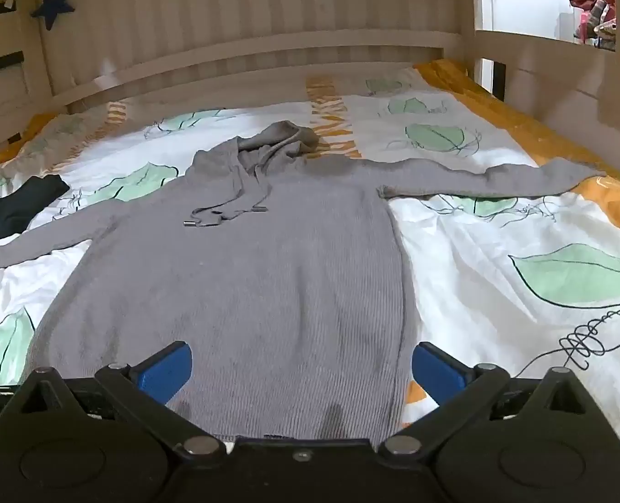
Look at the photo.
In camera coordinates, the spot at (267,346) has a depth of 10.9 in.
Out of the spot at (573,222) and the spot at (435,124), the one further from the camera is the spot at (435,124).
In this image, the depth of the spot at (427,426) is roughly 2.4 in.
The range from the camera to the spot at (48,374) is 2.7 in.
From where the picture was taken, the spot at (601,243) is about 10.4 in away.
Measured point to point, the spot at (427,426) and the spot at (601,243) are 13.8 in apart.
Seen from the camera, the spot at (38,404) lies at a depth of 2.4 in.
